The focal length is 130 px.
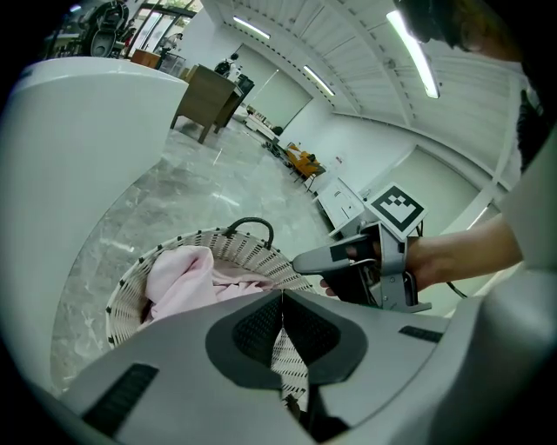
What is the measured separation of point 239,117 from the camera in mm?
3700

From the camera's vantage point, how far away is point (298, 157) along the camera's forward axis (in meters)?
3.80

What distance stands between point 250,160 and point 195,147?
2.975 feet

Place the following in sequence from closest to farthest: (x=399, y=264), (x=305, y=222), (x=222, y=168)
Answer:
(x=399, y=264), (x=222, y=168), (x=305, y=222)

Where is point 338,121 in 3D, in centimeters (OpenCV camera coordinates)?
(204.9, -367.2, 378.6)

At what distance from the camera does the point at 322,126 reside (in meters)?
4.42

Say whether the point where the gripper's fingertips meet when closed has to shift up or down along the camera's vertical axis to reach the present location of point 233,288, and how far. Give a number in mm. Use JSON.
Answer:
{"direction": "down", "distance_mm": 106}

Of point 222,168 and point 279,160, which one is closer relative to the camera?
point 222,168

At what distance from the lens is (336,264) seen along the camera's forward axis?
152 mm

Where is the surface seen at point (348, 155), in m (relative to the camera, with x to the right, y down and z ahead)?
(1.798, -1.823, 3.040)

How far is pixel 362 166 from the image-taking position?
262.3cm

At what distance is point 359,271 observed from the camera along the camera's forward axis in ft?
0.52

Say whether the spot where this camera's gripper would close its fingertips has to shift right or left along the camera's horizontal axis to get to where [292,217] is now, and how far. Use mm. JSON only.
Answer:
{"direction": "right", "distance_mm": 139}

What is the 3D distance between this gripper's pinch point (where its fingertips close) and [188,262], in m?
0.18

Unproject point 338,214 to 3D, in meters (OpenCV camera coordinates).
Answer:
(1.000, -0.161, 2.149)

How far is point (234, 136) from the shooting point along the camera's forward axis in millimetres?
2270

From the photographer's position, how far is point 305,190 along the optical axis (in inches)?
119.43

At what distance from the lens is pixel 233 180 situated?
1.22 m

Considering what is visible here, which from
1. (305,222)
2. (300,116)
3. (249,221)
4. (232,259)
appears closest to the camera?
(249,221)

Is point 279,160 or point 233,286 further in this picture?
point 279,160

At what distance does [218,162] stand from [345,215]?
6.434ft

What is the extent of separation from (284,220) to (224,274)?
1116mm

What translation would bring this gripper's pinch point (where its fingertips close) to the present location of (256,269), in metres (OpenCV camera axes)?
(-0.082, 0.088, 0.274)

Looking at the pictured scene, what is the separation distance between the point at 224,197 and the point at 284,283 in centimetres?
83.3

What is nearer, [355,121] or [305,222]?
[305,222]

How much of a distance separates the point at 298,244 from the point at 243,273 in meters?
0.96

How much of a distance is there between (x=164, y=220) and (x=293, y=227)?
1170 millimetres
